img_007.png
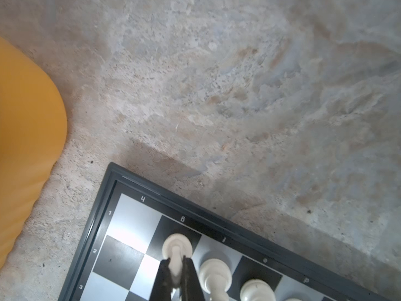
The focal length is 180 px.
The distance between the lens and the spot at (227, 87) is 12.9 centimetres.
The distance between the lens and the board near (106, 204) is 10.6 centimetres.
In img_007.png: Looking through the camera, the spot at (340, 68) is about 13.2 centimetres away.
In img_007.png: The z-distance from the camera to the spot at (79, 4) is 12.1 centimetres.
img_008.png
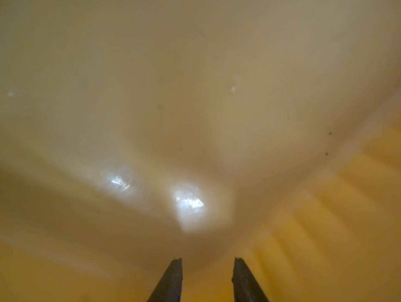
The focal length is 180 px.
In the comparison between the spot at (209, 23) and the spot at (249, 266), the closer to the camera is the spot at (209, 23).
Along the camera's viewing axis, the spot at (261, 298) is 6.2 centimetres out.
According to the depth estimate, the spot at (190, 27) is 7.1 centimetres from the camera.
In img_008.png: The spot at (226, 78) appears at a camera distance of 7.8 centimetres.
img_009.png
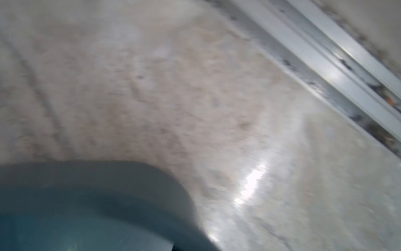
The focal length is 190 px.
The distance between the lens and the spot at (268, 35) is 12.6 centimetres.
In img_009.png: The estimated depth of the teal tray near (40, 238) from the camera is 10.4 centimetres.
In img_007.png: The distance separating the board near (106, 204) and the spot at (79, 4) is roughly 12.6 centimetres.
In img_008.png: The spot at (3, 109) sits 7.0 centimetres from the camera.
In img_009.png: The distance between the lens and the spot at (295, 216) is 12.6 centimetres.
